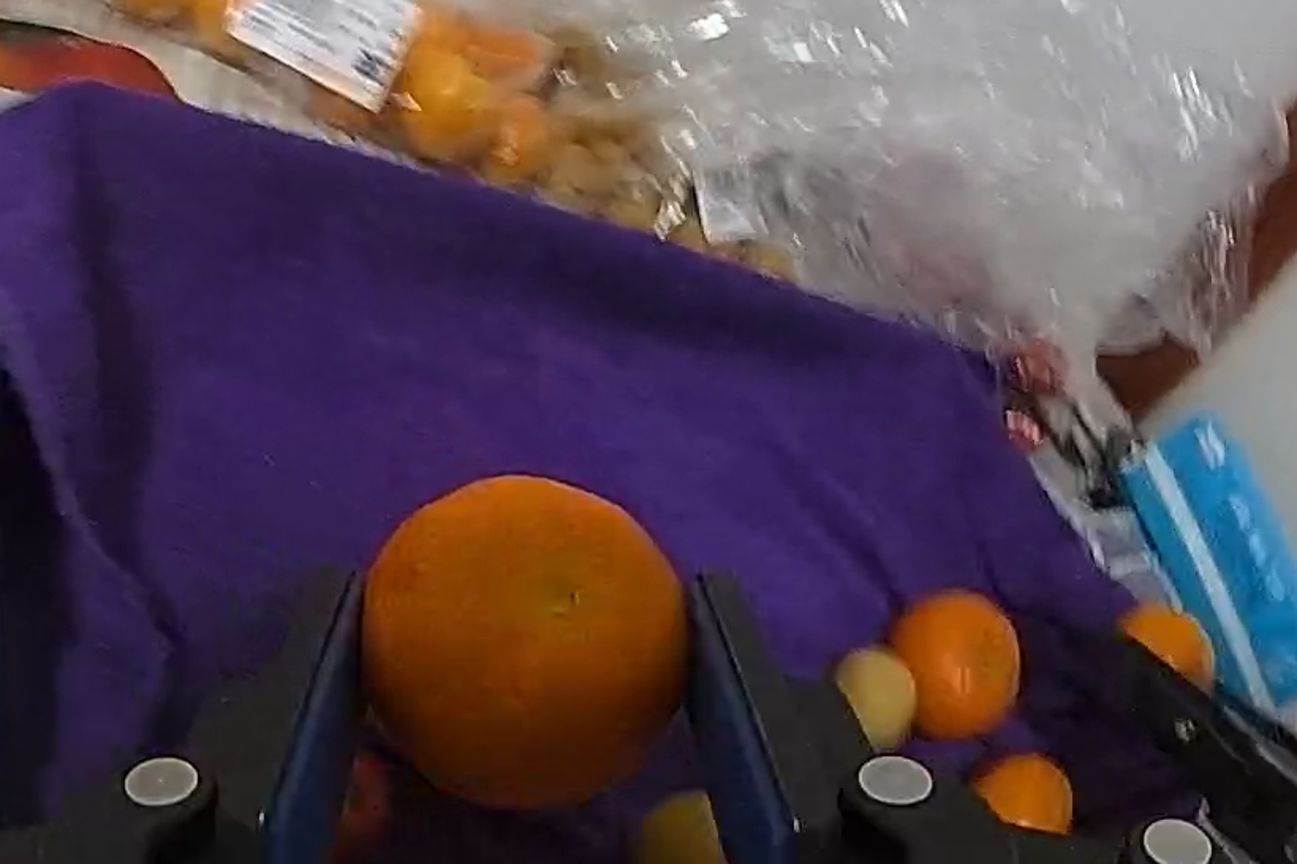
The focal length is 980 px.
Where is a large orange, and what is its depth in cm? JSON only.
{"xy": [527, 638], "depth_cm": 10.0}
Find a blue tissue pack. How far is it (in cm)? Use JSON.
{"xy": [1204, 510], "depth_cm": 38.3}
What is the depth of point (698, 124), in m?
0.34
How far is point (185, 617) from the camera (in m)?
0.16
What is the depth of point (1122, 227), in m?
0.34
